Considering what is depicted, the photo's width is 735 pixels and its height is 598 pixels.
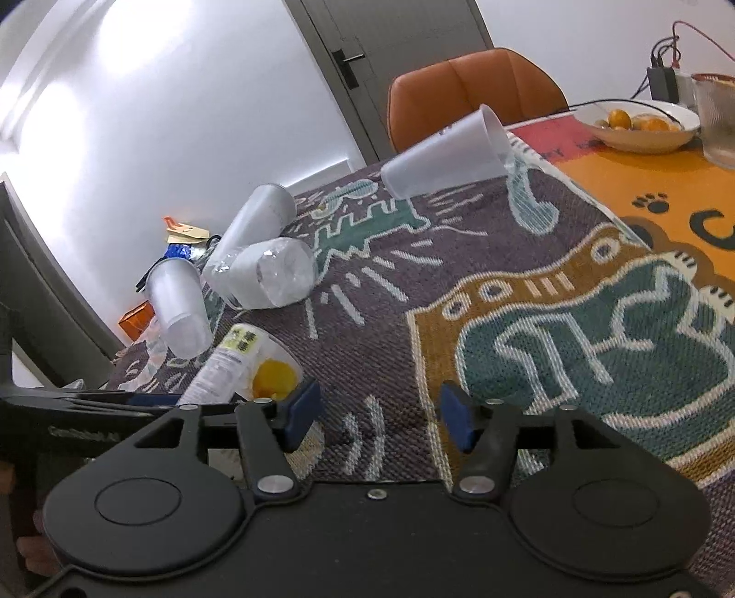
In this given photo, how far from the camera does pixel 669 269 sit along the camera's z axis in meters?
0.148

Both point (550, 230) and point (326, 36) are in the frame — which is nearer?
point (550, 230)

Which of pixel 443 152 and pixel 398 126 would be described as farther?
pixel 398 126

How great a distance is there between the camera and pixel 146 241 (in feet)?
6.329

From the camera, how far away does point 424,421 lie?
0.584ft

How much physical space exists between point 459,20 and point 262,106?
112.3cm

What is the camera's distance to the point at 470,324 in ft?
0.693

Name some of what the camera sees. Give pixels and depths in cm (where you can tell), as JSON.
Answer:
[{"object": "ribbed glass", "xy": [717, 124]}, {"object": "patterned cloth", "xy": [460, 258], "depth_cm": 27.1}]

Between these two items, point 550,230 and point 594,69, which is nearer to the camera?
point 550,230

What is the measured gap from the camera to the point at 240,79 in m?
1.415

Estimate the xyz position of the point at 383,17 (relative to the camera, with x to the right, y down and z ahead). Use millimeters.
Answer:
(35, -1423, 1254)

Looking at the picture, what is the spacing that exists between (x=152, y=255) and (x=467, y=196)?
2.345m

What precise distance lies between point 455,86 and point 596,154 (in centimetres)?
54.5

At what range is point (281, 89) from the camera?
58.01 inches

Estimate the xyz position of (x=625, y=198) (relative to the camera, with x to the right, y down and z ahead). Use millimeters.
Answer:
(244, -105, 259)

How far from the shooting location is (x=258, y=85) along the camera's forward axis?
1.448 metres

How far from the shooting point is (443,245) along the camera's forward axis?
29.8cm

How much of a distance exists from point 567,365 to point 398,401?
98 mm
